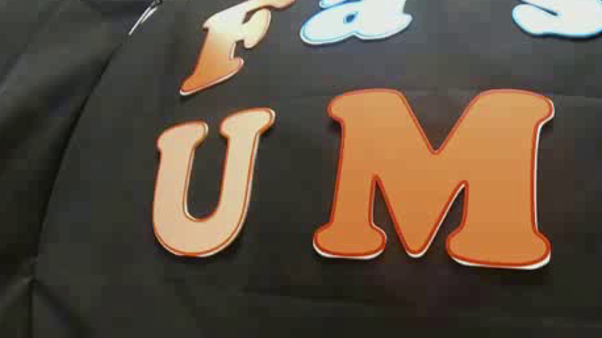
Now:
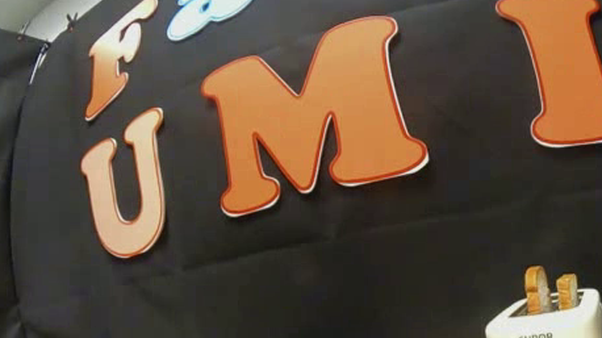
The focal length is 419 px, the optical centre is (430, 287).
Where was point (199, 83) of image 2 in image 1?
[325, 99]
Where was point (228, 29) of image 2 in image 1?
[370, 51]
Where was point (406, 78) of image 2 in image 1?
[549, 168]
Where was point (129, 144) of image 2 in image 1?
[224, 136]
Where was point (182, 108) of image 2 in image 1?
[298, 119]
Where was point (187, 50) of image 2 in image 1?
[319, 58]
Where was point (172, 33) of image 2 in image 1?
[306, 34]
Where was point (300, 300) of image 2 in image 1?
out of view
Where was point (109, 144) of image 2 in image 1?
[199, 128]
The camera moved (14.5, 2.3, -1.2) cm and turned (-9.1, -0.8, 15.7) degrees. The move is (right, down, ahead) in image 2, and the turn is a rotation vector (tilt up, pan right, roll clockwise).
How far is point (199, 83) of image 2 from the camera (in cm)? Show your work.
In image 1: (325, 99)
Lens distortion: too large to triangulate
Depth ≈ 60.4 cm
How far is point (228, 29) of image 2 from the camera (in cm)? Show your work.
In image 1: (370, 51)
Lens distortion: too large to triangulate
Depth ≈ 57.5 cm
